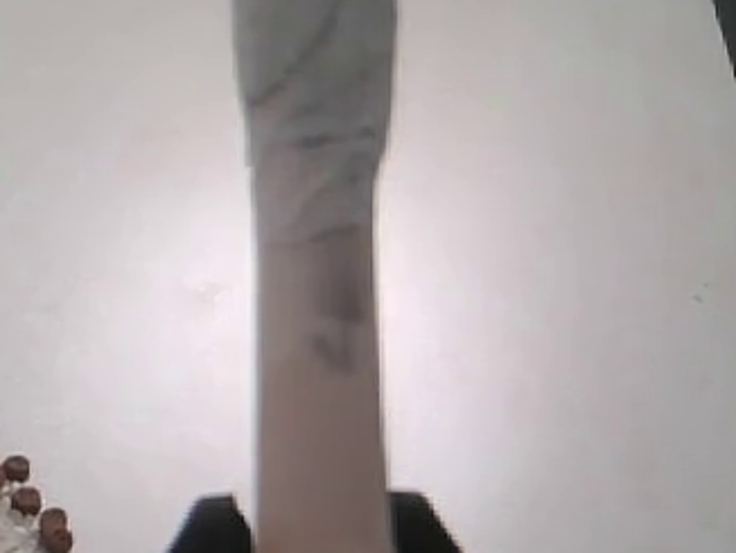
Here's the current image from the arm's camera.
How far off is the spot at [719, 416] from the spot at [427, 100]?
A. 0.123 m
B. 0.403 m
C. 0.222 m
C

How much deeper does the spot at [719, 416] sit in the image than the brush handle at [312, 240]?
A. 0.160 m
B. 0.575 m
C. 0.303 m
C

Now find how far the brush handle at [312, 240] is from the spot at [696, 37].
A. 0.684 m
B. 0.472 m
A

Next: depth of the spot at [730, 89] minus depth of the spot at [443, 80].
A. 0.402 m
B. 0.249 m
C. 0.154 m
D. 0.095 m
D

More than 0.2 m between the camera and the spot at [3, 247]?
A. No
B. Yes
B

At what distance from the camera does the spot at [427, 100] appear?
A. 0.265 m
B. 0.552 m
B

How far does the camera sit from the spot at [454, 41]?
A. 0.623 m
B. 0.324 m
A

